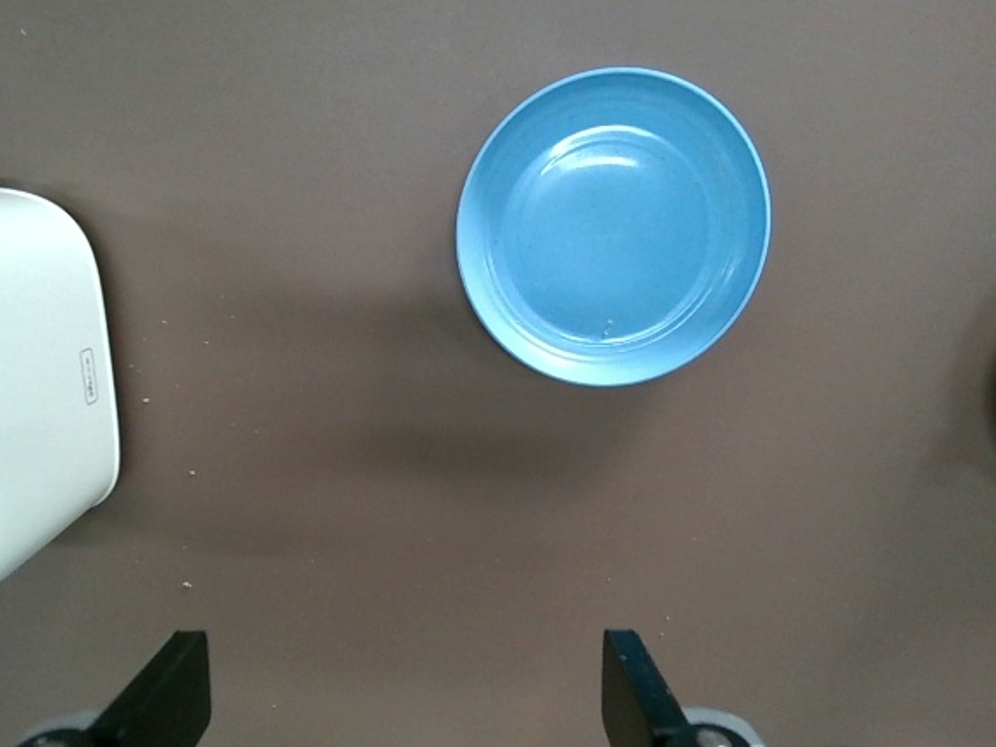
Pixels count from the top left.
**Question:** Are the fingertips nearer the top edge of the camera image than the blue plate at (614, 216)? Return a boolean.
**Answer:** False.

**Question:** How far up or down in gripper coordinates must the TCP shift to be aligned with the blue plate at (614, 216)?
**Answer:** Up by 15.3 centimeters.

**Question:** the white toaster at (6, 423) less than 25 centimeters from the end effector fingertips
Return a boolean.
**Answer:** False

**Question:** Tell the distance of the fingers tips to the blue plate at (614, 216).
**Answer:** Roughly 34.9 centimeters.

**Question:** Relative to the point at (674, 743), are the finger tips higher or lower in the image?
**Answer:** Higher.

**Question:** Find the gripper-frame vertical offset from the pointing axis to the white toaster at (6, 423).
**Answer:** Up by 2.7 centimeters.

